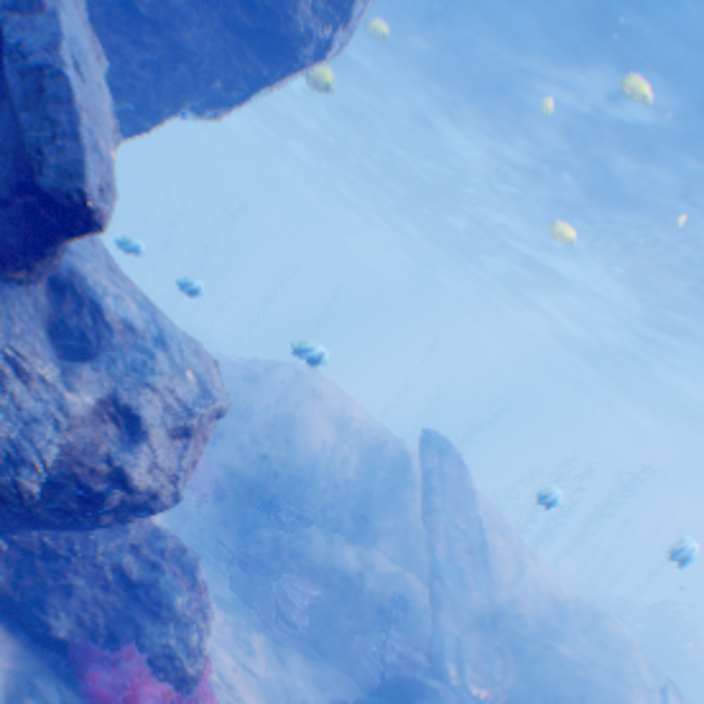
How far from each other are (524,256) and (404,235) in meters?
15.8

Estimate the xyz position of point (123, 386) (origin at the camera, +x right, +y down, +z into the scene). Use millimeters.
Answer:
(-1993, 326, 6942)

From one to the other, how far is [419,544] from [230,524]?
499 cm

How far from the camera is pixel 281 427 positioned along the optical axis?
18.2 m

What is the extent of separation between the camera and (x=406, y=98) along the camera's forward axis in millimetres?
30817

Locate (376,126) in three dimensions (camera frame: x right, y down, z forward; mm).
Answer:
(786, -9071, 36445)

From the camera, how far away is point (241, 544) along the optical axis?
15.6 metres

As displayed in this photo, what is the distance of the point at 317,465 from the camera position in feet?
60.2

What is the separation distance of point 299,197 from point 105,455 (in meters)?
64.3

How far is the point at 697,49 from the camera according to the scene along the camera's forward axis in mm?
17588

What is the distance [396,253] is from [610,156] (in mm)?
39338

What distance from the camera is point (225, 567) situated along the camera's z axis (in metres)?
14.9

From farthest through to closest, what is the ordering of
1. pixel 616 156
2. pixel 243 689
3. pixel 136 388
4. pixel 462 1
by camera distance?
pixel 616 156 → pixel 462 1 → pixel 243 689 → pixel 136 388

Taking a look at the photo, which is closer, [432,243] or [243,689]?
[243,689]

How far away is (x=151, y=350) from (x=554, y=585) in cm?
1717

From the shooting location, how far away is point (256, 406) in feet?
60.2

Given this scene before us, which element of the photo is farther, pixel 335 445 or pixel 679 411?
pixel 679 411

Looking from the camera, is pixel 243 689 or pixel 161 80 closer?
pixel 161 80

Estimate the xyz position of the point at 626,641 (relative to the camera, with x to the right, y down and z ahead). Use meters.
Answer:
(7.12, 7.69, 21.25)

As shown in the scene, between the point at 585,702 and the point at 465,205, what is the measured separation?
26320 mm

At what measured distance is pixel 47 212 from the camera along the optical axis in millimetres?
5541

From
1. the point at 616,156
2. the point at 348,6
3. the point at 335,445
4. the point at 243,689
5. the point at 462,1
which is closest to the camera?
the point at 348,6

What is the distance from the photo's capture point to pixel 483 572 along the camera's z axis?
55.3ft
